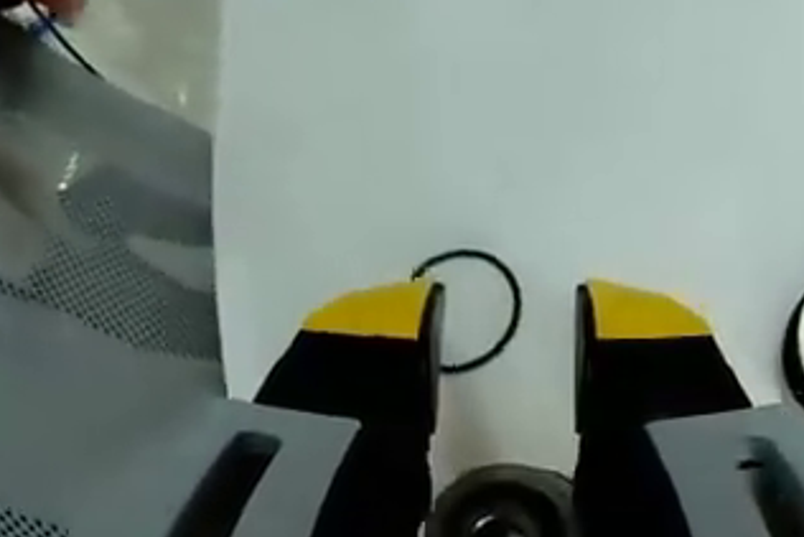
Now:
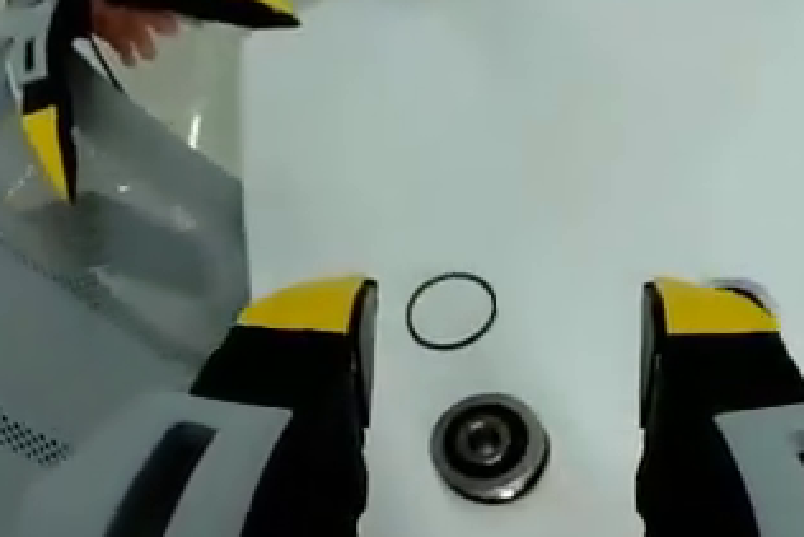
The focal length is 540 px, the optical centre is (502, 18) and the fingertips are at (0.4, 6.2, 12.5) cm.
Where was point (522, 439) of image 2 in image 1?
out of view
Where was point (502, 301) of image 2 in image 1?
[526, 288]
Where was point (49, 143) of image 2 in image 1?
out of view
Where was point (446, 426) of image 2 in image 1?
[444, 515]
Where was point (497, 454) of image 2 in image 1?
out of view
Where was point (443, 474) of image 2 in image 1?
out of view
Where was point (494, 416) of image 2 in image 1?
[512, 502]
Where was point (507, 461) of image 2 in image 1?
out of view
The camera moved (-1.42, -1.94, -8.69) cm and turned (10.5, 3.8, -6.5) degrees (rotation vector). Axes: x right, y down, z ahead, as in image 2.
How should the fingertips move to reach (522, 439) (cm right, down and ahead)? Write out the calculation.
Match in image 1: out of view, so can't triangulate
Depth ~ 14.3 cm
Right of the camera ~ 0.7 cm
Down from the camera ~ 14.3 cm
Offset = (right, down, depth) - fingertips = (0.7, 14.3, 14.3) - (0.4, 6.2, 12.5) = (0.3, 8.1, 1.8) cm
Is that point where the fingertips would close? no
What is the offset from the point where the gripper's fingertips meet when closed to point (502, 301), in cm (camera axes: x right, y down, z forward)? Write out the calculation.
Match in image 1: (526, 288)
Lens distortion: too large to triangulate
Depth ~ 22.2 cm
Right of the camera ~ 0.0 cm
Down from the camera ~ 12.9 cm
Offset = (right, down, depth) - fingertips = (0.0, 12.9, 22.2) - (0.4, 6.2, 12.5) = (-0.4, 6.7, 9.7) cm
Is that point where the fingertips would close? no
